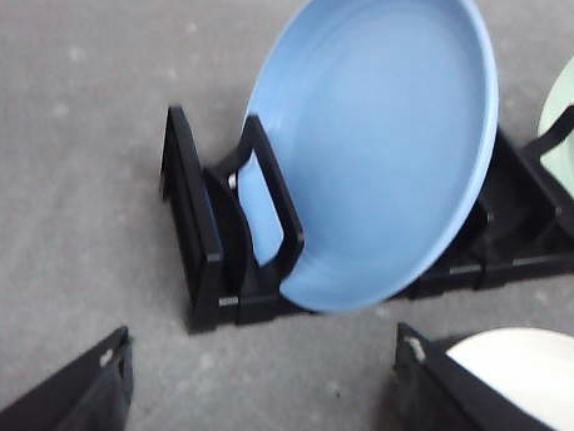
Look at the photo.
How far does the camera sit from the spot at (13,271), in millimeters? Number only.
344

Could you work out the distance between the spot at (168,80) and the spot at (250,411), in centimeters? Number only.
29.8

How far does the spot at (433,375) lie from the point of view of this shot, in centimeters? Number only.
10.3

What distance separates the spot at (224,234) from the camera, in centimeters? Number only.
37.2

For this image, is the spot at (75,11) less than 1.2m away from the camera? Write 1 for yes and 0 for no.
1

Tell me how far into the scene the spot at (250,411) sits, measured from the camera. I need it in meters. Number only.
0.324

